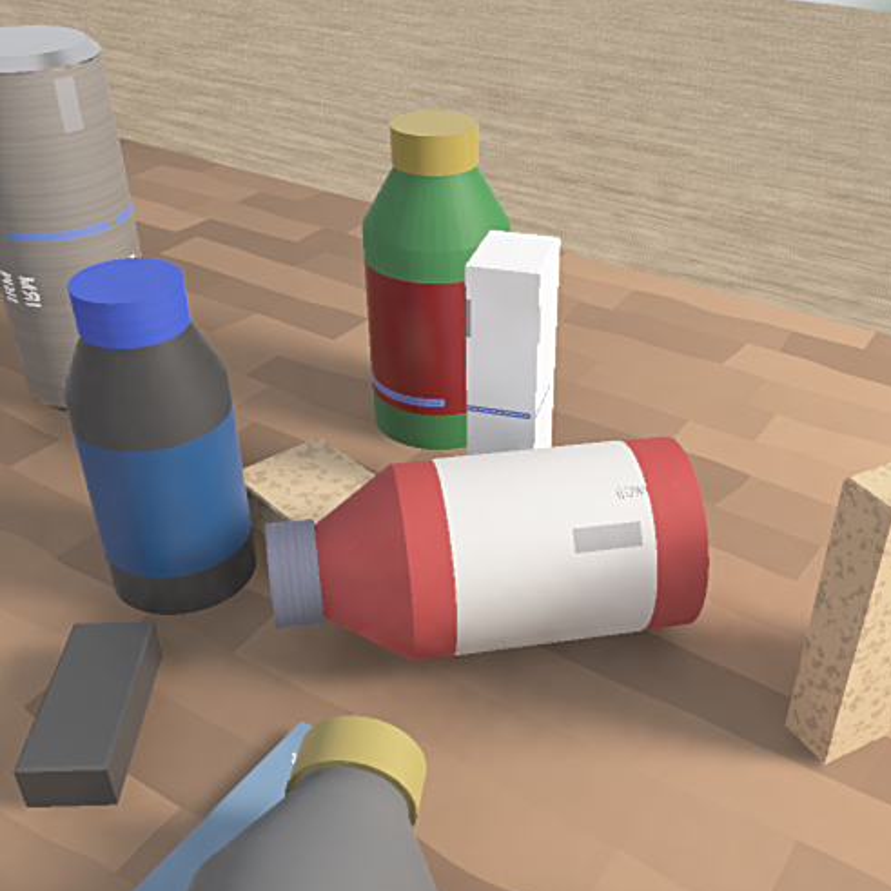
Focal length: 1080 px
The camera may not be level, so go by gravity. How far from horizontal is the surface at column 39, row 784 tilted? 90°
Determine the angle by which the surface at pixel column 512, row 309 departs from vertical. 0°
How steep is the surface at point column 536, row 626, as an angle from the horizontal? 76°
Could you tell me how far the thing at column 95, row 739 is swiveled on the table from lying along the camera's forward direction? 0°
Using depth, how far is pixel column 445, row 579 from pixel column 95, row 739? 10 centimetres
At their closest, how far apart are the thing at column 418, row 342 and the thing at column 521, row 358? 3 centimetres
